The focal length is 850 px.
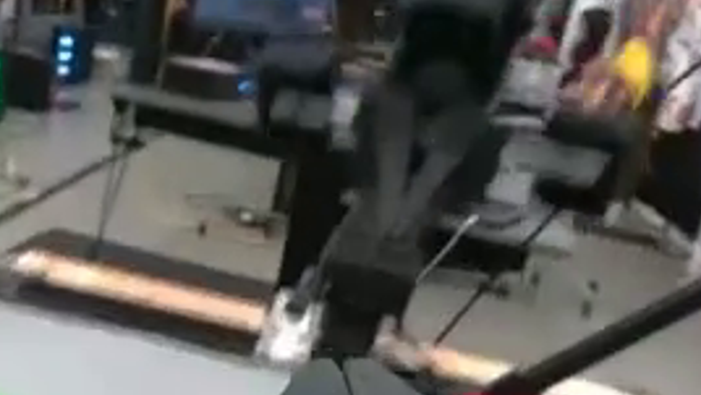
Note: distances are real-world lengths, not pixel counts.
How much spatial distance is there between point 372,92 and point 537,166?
8.8 centimetres

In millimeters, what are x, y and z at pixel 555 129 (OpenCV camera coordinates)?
(94, -31, 414)

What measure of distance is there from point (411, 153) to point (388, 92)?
1.22 inches

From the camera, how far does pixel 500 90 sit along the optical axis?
1.430 ft

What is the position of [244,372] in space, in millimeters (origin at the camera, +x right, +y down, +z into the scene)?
(-102, 167, 793)

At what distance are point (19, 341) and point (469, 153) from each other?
1.701 ft

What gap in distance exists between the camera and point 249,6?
5.164 ft

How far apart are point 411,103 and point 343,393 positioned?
33.3cm

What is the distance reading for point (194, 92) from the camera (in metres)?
1.495

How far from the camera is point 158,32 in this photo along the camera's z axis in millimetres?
1462

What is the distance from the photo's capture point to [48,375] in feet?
2.305

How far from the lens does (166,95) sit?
1.444 metres

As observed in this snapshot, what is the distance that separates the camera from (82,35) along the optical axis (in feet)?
18.640

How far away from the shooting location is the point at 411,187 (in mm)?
402

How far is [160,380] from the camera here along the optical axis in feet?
2.440

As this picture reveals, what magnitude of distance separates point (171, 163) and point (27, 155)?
0.897 m

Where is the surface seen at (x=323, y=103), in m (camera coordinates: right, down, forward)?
(-0.016, -0.048, 0.442)

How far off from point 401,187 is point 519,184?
76mm
